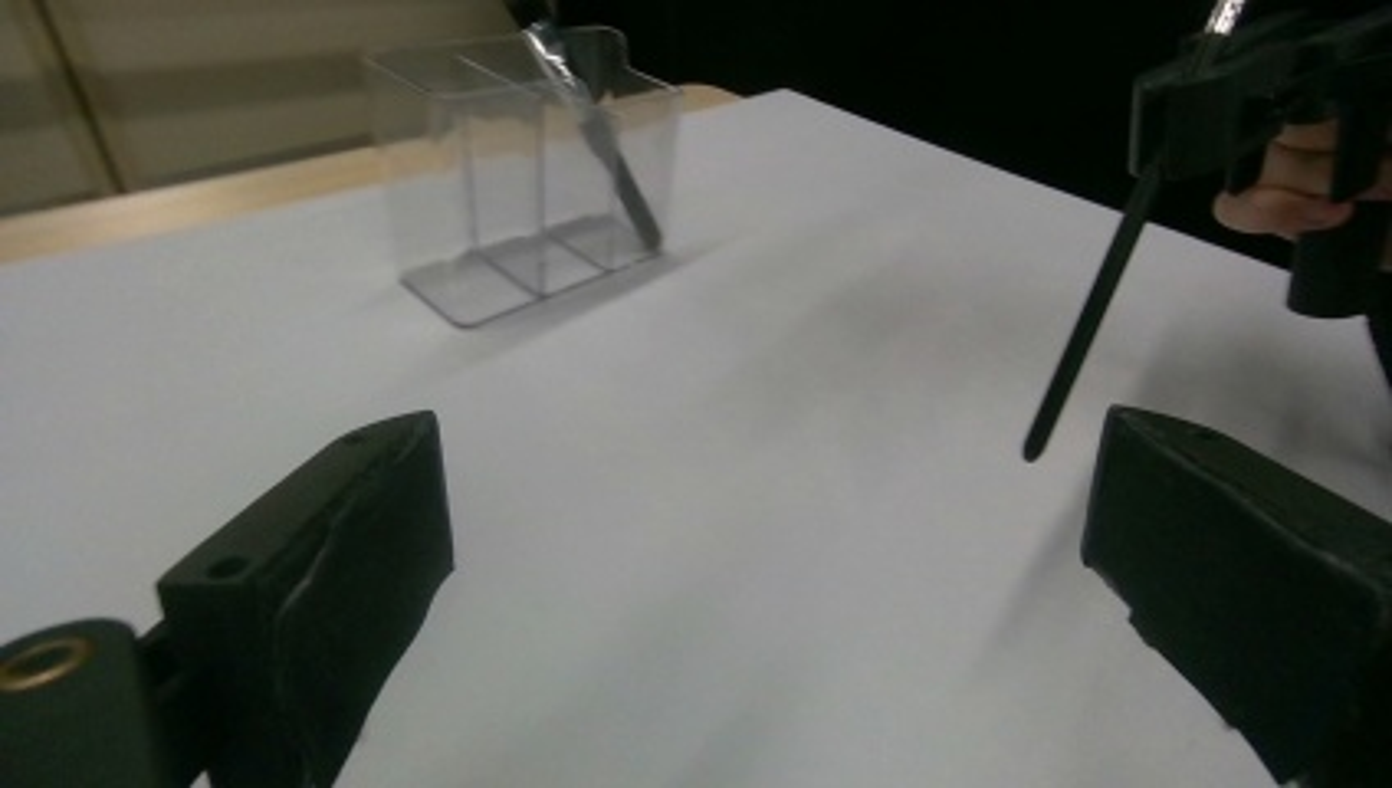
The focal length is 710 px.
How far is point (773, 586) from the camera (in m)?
0.23
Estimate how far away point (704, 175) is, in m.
0.47
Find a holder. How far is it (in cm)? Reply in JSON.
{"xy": [520, 172], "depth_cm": 28.6}
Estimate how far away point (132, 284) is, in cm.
30.5
